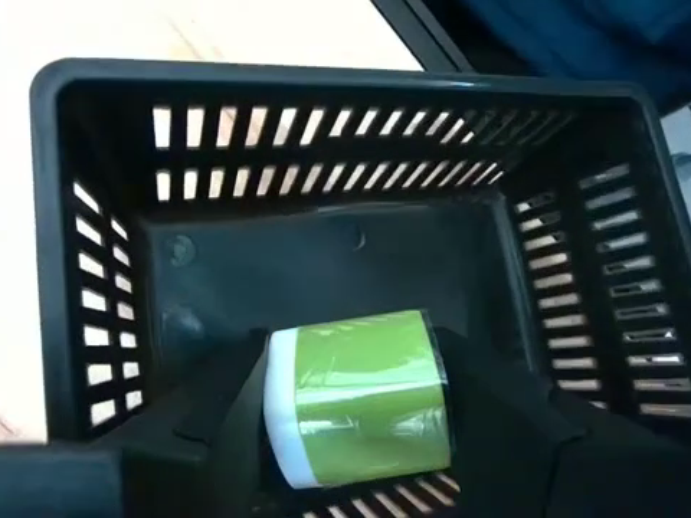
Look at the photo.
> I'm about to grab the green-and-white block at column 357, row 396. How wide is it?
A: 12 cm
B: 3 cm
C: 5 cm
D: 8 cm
B
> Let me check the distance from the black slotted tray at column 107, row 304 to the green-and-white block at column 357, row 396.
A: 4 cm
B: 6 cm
B
